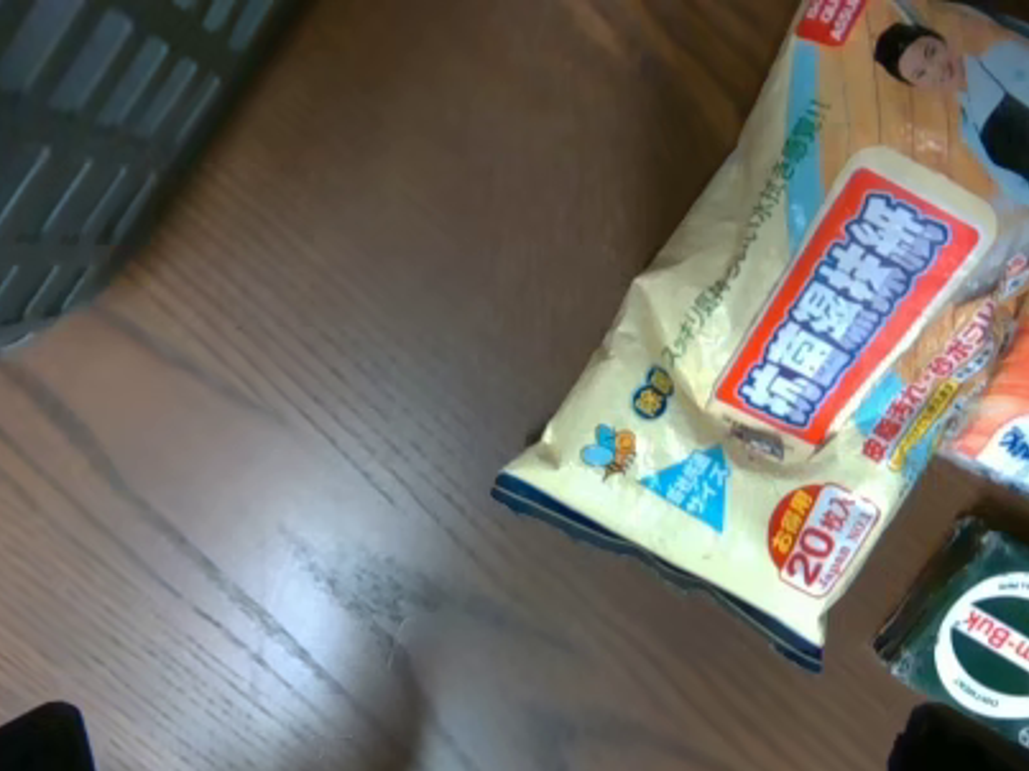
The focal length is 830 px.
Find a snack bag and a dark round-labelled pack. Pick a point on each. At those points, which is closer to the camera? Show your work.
Snack bag: pixel (933, 157), depth ≈ 23.9 cm
Dark round-labelled pack: pixel (1007, 639), depth ≈ 28.8 cm
Depths: 23.9 < 28.8
Answer: snack bag
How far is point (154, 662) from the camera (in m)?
0.35
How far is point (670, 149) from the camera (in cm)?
29.5
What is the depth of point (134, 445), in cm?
33.1
